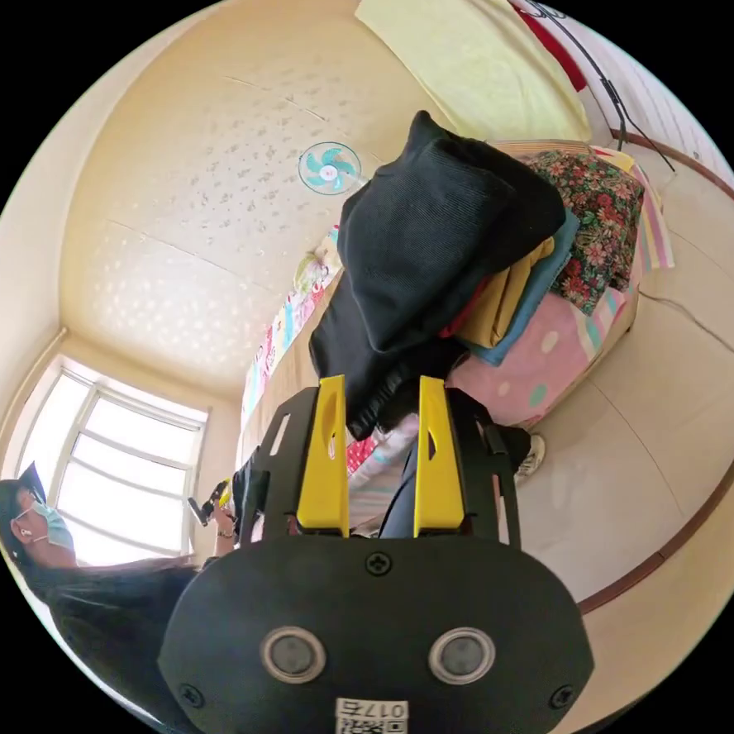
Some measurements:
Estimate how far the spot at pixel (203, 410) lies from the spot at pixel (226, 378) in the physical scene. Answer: 39.6 centimeters
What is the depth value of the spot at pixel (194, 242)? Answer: 116.7 centimeters
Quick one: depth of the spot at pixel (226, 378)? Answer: 215.9 centimeters
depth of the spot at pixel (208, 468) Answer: 167.2 centimeters
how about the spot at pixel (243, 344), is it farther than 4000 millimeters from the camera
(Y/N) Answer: N
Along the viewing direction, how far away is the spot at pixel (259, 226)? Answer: 122.0 centimeters
